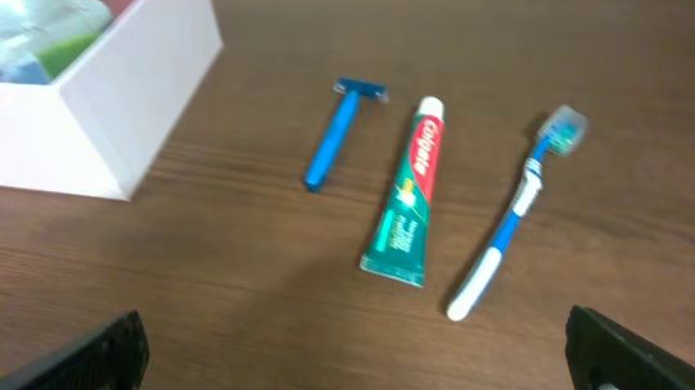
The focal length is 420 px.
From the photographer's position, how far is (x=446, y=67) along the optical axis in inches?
14.34

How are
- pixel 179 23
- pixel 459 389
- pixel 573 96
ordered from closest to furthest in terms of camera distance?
pixel 459 389 → pixel 179 23 → pixel 573 96

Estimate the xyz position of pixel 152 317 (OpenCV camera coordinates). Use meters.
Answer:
(-0.105, 0.066, 0.224)

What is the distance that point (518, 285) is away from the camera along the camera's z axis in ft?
0.768

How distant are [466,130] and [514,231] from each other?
93mm

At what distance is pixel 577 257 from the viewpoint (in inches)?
9.64

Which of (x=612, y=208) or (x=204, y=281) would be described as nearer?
(x=204, y=281)

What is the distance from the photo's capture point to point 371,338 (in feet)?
0.710

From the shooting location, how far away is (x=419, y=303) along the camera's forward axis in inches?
8.99

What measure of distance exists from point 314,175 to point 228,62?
6.72 inches

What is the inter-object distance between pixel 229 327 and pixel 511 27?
1.232 feet

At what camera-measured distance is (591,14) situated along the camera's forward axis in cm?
42.1

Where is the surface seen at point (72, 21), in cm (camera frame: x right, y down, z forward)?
(-15.1, -9.6, 22.3)

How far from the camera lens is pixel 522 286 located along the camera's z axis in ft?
0.766

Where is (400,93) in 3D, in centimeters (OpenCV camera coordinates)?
(4.4, -8.5, 34.3)

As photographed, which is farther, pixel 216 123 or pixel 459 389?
pixel 216 123

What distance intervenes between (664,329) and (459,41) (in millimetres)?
283

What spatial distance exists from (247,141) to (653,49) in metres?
0.377

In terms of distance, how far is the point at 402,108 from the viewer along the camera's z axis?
331 millimetres

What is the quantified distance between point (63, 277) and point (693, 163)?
0.415 metres

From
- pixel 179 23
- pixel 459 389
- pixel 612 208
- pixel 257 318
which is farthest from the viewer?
pixel 179 23

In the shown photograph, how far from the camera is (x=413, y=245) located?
0.239 metres

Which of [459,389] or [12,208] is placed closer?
[459,389]
